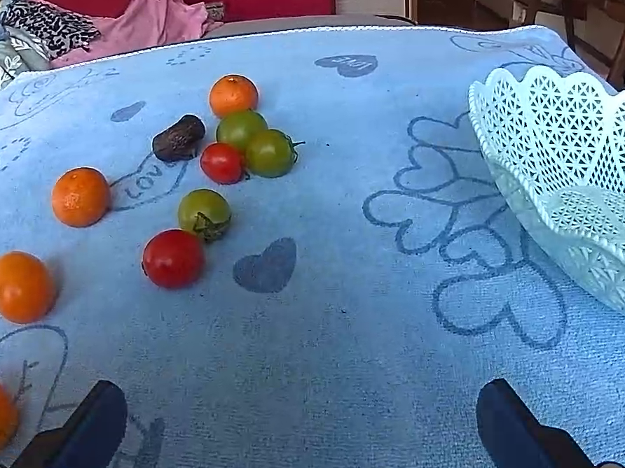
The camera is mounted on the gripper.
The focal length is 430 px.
the orange located at x=20, y=283 to the red tomato located at x=172, y=255 straight line: 8.3 centimetres.
the red tomato located at x=172, y=255 width: 3.1 centimetres.
